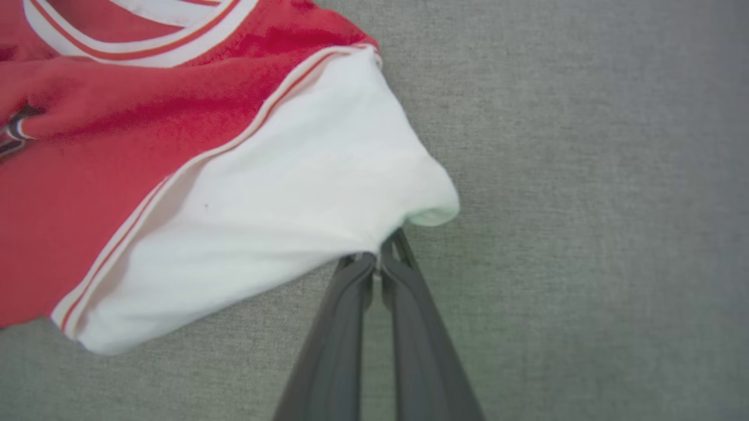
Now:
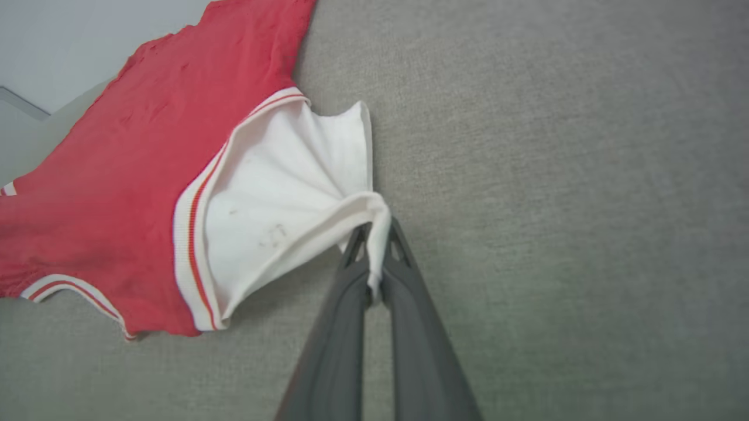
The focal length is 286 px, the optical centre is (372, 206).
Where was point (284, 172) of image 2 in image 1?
[138, 249]
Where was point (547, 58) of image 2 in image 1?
[497, 169]
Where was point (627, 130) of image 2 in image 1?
[537, 298]
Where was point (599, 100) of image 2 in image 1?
[527, 250]
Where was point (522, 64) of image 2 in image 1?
[468, 168]
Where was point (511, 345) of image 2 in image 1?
out of view
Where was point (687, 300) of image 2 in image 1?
out of view
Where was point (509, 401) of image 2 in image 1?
out of view
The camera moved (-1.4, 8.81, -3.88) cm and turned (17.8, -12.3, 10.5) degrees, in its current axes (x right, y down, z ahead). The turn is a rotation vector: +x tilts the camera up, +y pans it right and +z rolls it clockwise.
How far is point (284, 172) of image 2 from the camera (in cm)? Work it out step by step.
In image 1: (138, 249)
Lens distortion: small
Corrected for the turn = (138, 249) rotated by (-17.8, 12.3, -10.5) degrees = (225, 371)
Parallax in y = 371 - 172 = 199 px
Pixels from centre = 371 - 206 = 165 px
Depth = (focal length × move down - pixels from centre × move ahead) / parallax = (286 × 8.81 - 165 × (-3.88)) / 199 = (2519.66 - (-640.2)) / 199 = 3159.86 / 199 = 15.9 cm
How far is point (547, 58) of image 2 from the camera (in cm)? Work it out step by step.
In image 1: (497, 169)
Lens distortion: small
Corrected for the turn = (497, 169) rotated by (-17.8, 12.3, -10.5) degrees = (576, 228)
Parallax in y = 228 - 58 = 170 px
Pixels from centre = 228 - 206 = 22 px
Depth = (focal length × move down - pixels from centre × move ahead) / parallax = (286 × 8.81 - 22 × (-3.88)) / 170 = (2519.66 - (-85.36)) / 170 = 2605.02 / 170 = 15.3 cm
